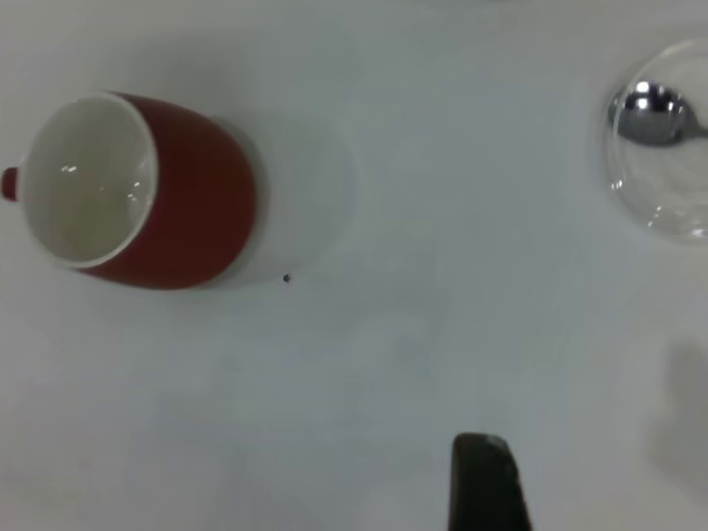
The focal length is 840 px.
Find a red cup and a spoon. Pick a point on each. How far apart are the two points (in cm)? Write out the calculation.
Red cup: at (132, 187), depth ~ 42.2 cm
Spoon: at (657, 118), depth ~ 37.3 cm
Offset in the image plane ~ 24.5 cm
Depth offset = 42.2 - 37.3 = 4.9 cm
Distance = sqrt(offset in the image plane**2 + depth offset**2) = sqrt(24.5**2 + 4.9**2) = 25.0 cm
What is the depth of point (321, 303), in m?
0.429
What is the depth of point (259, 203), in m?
0.449
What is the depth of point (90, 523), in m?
0.477
